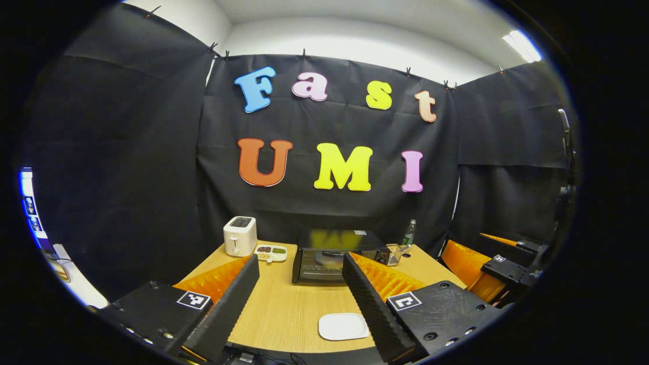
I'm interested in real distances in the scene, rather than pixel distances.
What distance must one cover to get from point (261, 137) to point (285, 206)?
49.2cm

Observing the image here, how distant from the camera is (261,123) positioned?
3.386 feet

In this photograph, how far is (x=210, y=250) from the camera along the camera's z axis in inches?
39.42

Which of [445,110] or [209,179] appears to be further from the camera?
[445,110]

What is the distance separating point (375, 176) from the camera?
3.773 ft

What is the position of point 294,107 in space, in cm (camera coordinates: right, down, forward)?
(-17.6, -52.2, 105.8)

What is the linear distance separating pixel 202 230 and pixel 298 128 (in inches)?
37.27

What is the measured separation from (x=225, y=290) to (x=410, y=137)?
129.0 cm

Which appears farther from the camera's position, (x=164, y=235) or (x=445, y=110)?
(x=445, y=110)

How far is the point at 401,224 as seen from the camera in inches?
45.83

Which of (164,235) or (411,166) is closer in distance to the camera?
(164,235)

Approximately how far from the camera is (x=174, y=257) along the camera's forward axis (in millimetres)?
690

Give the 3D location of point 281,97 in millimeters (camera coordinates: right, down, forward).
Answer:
(-257, -604, 1036)

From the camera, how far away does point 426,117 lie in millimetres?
1124

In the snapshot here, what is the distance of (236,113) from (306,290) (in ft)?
3.719

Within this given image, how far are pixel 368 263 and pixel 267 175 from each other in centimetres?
101.4

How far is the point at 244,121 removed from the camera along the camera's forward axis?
100.9 centimetres

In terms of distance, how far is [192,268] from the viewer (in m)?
0.813

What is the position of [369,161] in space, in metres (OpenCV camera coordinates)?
(0.286, -0.150, 1.148)

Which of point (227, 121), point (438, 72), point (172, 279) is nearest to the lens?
point (172, 279)

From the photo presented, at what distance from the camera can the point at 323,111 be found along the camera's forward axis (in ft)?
3.576

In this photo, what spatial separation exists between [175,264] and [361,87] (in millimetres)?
1685

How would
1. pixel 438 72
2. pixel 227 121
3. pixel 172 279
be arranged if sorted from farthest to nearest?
pixel 438 72, pixel 227 121, pixel 172 279
